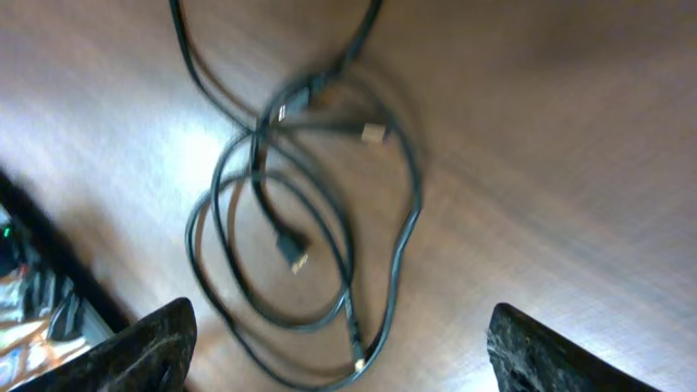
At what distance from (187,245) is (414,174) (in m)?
0.219

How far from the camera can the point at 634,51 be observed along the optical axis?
0.143 metres

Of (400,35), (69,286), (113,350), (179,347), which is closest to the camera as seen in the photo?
(113,350)

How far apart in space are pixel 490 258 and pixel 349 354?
0.122 metres

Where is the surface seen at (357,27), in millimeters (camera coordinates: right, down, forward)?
(7, -96, 202)

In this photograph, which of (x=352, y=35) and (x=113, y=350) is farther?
(x=352, y=35)

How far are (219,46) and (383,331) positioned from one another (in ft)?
0.758

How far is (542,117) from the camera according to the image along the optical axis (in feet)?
0.536

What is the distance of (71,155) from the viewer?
0.405 meters

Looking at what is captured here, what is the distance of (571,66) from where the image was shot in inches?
6.10

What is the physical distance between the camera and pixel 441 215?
0.195 meters

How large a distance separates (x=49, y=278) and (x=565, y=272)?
0.544 meters

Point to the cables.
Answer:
(267, 131)

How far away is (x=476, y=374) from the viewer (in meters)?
0.199

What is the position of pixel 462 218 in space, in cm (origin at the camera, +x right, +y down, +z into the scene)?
(6.3, 1.3, 19.0)

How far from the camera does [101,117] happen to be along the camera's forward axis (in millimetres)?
358

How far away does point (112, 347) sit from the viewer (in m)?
0.066

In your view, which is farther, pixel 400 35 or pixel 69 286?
pixel 69 286
